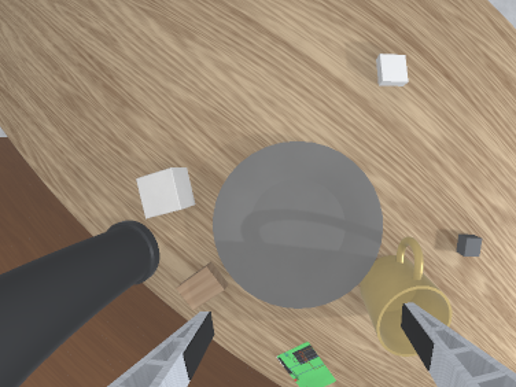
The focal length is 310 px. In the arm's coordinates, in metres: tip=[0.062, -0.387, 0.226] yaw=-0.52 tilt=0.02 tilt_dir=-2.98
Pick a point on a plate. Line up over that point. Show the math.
Plate: pixel (298, 224)
Where the gripper would land: (307, 216)
Error right in the image ≈ -0.011 m
Error up in the image ≈ -0.009 m
Image right, in the arm's axes = (cos(yaw), sin(yaw)) = (cos(-0.52), sin(-0.52)) = (0.868, -0.497)
Image up, in the arm's axes = (-sin(yaw), cos(yaw)) = (0.497, 0.868)
Move = error right · image right + error up · image up = -0.011 · (0.868, -0.497) + (-0.009) · (0.497, 0.868) = (-0.014, -0.002) m
Goal = tip + move = (0.062, -0.387) + (-0.014, -0.002) = (0.048, -0.389) m
Length of the move = √((-0.014)² + (-0.002)²) = 0.014 m
Already lined up (within 0.02 m)? 0.014 < 0.02, so yes
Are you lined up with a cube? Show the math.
Cube: pixel (468, 244)
Where the gripper would land: (307, 216)
Error right in the image ≈ 0.207 m
Error up in the image ≈ -0.041 m
Image right, in the arm's axes = (cos(yaw), sin(yaw)) = (cos(-0.52), sin(-0.52)) = (0.868, -0.497)
Image up, in the arm's axes = (-sin(yaw), cos(yaw)) = (0.497, 0.868)
Move = error right · image right + error up · image up = 0.207 · (0.868, -0.497) + (-0.041) · (0.497, 0.868) = (0.159, -0.138) m
Goal = tip + move = (0.062, -0.387) + (0.159, -0.138) = (0.221, -0.525) m
Length of the move = √(0.159² + (-0.138)²) = 0.211 m
Lined up (within 0.02 m)? 0.211 ≥ 0.02, so no
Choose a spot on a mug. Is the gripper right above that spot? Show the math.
Mug: pixel (393, 283)
Where the gripper would land: (307, 216)
Error right in the image ≈ 0.087 m
Error up in the image ≈ -0.061 m
Image right, in the arm's axes = (cos(yaw), sin(yaw)) = (cos(-0.52), sin(-0.52)) = (0.868, -0.497)
Image up, in the arm's axes = (-sin(yaw), cos(yaw)) = (0.497, 0.868)
Move = error right · image right + error up · image up = 0.087 · (0.868, -0.497) + (-0.061) · (0.497, 0.868) = (0.045, -0.096) m
Goal = tip + move = (0.062, -0.387) + (0.045, -0.096) = (0.107, -0.483) m
Length of the move = √(0.045² + (-0.096)²) = 0.106 m
Lined up (within 0.02 m)? 0.106 ≥ 0.02, so no
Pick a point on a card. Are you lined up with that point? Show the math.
Card: pixel (306, 368)
Where the gripper would land: (307, 216)
Error right in the image ≈ -0.009 m
Error up in the image ≈ -0.224 m
Image right, in the arm's axes = (cos(yaw), sin(yaw)) = (cos(-0.52), sin(-0.52)) = (0.868, -0.497)
Image up, in the arm's axes = (-sin(yaw), cos(yaw)) = (0.497, 0.868)
Move = error right · image right + error up · image up = -0.009 · (0.868, -0.497) + (-0.224) · (0.497, 0.868) = (-0.119, -0.190) m
Goal = tip + move = (0.062, -0.387) + (-0.119, -0.190) = (-0.057, -0.577) m
Length of the move = √((-0.119)² + (-0.190)²) = 0.224 m
Lined up (within 0.02 m)? 0.224 ≥ 0.02, so no
